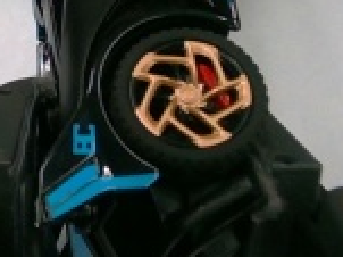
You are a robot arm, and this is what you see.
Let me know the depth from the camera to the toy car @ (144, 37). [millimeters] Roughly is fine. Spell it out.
Sixty-eight millimetres
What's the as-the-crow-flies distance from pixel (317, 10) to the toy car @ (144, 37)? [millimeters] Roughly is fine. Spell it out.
One hundred eleven millimetres
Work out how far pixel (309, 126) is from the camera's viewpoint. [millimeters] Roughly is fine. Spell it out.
One hundred forty-six millimetres
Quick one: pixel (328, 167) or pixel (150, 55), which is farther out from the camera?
Pixel (328, 167)
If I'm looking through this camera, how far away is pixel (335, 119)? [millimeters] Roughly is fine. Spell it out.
One hundred forty-eight millimetres
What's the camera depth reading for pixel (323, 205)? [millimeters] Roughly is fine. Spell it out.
Sixty-nine millimetres
